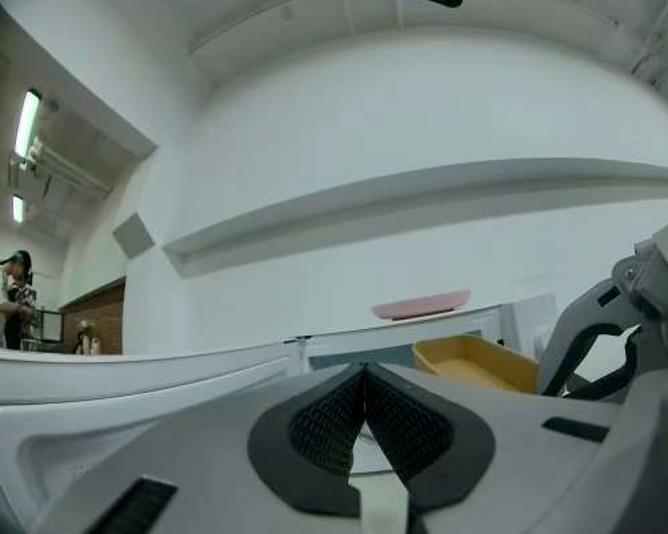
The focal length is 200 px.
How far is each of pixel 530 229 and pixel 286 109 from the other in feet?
4.30

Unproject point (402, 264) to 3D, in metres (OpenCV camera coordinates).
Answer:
(0.249, -0.009, 0.708)

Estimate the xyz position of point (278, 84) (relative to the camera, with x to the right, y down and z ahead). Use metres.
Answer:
(-0.414, -1.208, 1.052)

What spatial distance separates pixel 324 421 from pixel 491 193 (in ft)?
3.09

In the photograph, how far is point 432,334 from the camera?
0.28m

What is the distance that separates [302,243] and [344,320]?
370mm

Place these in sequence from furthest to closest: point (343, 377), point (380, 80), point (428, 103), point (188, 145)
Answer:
point (188, 145)
point (380, 80)
point (428, 103)
point (343, 377)

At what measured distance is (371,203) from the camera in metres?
0.79

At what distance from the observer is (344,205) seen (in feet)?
2.63

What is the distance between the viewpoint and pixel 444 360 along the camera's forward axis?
0.772 feet

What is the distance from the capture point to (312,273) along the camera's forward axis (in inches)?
31.95

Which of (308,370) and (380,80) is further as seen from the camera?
(380,80)

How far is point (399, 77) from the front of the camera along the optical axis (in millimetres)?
758

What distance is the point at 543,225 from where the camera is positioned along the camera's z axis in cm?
54.9

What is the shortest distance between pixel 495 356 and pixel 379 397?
0.19 meters

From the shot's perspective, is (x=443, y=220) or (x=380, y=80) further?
(x=380, y=80)

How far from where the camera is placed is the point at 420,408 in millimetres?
59

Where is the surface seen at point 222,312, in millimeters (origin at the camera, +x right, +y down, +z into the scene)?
(-543, 218, 919)

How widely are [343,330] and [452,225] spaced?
63.2 cm

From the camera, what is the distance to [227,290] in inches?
36.80

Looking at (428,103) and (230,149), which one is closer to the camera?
(428,103)

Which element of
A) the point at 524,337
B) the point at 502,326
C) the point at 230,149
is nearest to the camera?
the point at 524,337

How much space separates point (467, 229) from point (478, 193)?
18.0 centimetres
